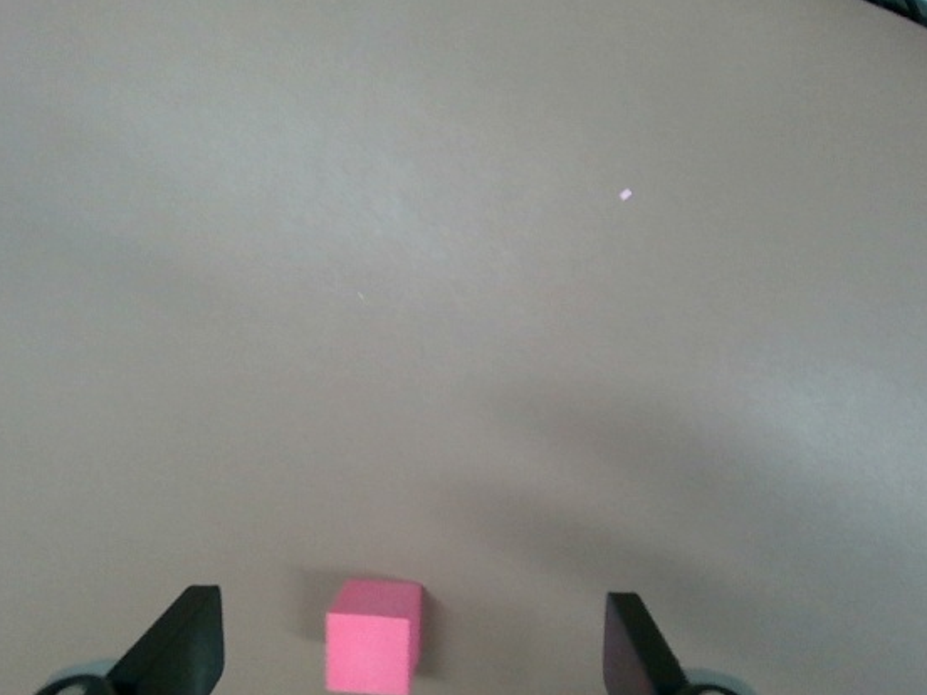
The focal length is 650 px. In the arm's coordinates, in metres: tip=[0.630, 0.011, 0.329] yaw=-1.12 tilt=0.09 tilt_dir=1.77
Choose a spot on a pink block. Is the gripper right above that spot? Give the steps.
Pink block: at (371, 633)
Where the gripper would land: (480, 432)
Offset right in the image ≈ -0.077 m
Offset up in the image ≈ -0.135 m
Image right, in the arm's axes = (cos(yaw), sin(yaw)) = (cos(-1.12), sin(-1.12)) = (0.436, -0.900)
Image up, in the arm's axes = (-sin(yaw), cos(yaw)) = (0.900, 0.436)
Move = offset right × image right + offset up × image up = -0.077 × (0.436, -0.900) + (-0.135) × (0.900, 0.436) = (-0.155, 0.010) m
New position = tip + move = (0.630, 0.011) + (-0.155, 0.010) = (0.475, 0.021) m
Distance to move = √((-0.155)² + 0.010²) = 0.155 m
Lined up (within 0.02 m)? 0.155 ≥ 0.02, so no
